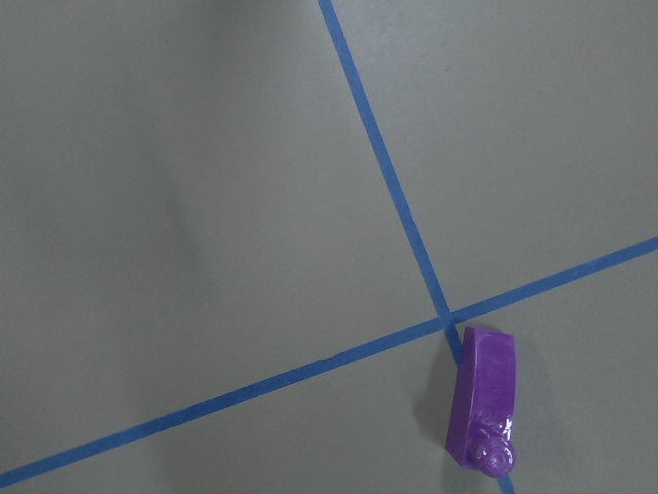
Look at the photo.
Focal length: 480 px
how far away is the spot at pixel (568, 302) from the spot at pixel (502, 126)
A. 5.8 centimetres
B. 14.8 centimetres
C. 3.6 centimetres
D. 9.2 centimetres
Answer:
B
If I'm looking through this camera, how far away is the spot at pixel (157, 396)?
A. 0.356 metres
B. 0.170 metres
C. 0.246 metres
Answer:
A
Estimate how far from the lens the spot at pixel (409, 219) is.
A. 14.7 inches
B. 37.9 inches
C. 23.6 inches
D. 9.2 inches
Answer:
A
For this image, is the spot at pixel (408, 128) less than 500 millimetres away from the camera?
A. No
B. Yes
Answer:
B
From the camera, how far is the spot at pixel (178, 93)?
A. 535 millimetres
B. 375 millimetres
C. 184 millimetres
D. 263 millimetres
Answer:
B
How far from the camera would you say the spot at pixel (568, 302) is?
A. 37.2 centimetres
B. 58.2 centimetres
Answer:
A
